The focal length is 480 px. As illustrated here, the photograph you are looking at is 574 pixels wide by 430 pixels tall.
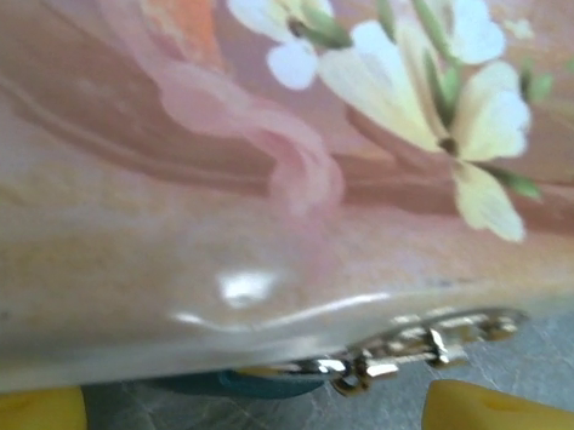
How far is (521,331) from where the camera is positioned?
16.1 cm

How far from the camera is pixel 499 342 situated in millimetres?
156

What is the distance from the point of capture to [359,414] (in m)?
0.129

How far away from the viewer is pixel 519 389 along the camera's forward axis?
0.154 m

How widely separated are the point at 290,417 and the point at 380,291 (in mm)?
85

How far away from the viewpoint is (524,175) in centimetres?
5.7

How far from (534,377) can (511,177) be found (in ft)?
0.418

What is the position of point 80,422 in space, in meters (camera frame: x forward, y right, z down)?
(0.089, -0.040, 0.041)

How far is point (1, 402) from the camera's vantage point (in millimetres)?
75

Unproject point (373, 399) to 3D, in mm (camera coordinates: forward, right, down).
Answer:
(132, 24, 51)

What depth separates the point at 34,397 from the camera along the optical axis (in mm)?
78

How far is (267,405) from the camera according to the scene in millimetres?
120

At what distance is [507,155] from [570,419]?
0.047 metres

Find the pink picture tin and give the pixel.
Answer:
[169, 177]
